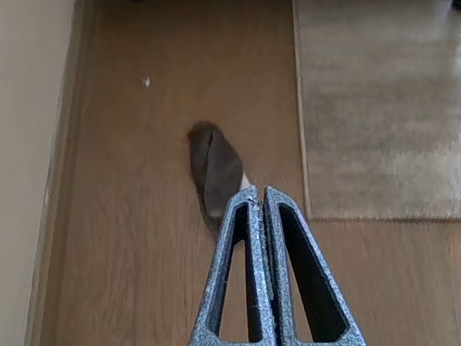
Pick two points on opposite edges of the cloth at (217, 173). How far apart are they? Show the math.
Real span ≈ 9.0 cm
Opposite edges: (192, 181), (243, 165)
Span in pixels = √((243 - 192)² + (181 - 165)²) = 53 px
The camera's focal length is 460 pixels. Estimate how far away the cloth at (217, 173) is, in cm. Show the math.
Distance = focal length · real span / span in pixels = 460 · 9.0 / 53 = 78.1 cm
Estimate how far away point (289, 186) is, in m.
0.777
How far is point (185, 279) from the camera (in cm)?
73.6
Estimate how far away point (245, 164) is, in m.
0.802
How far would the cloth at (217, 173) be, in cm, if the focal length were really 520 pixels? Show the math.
Distance = focal length · real span / span in pixels = 520 · 9.0 / 53 = 88.3 cm
